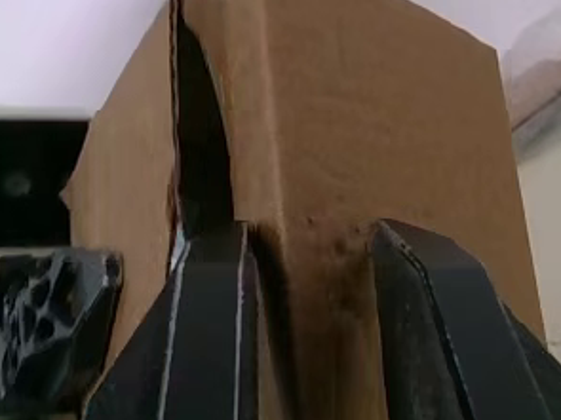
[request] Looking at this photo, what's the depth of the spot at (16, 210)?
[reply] 8.9 in
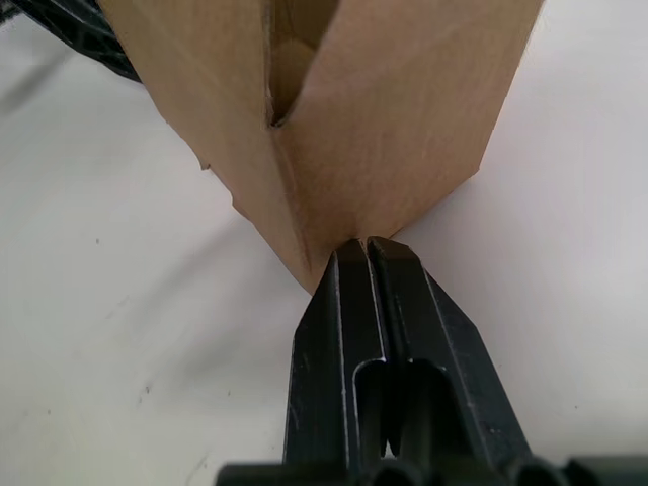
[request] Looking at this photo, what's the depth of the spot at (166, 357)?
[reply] 4.7 in
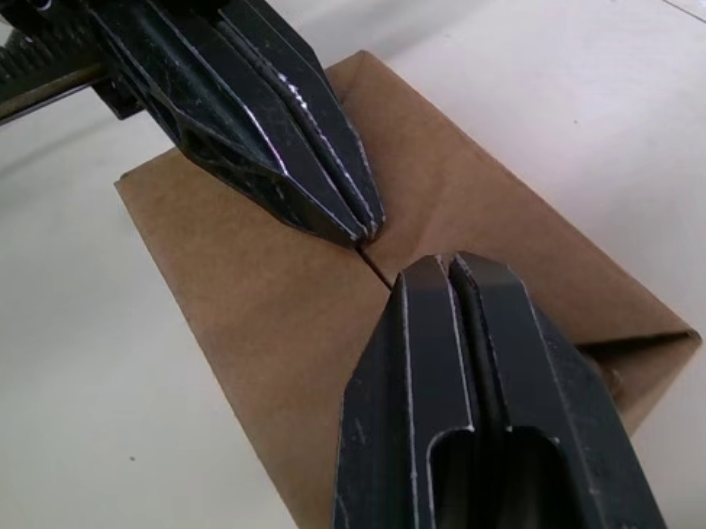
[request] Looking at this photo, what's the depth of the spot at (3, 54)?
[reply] 4.9 in
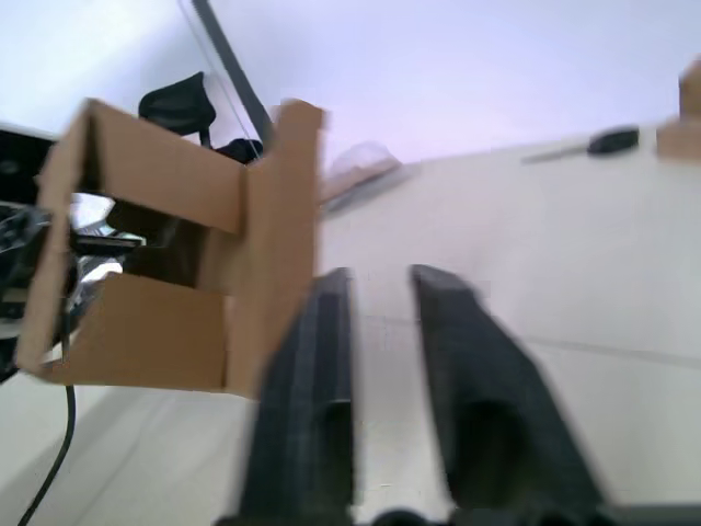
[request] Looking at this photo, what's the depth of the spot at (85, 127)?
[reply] 6.0 in
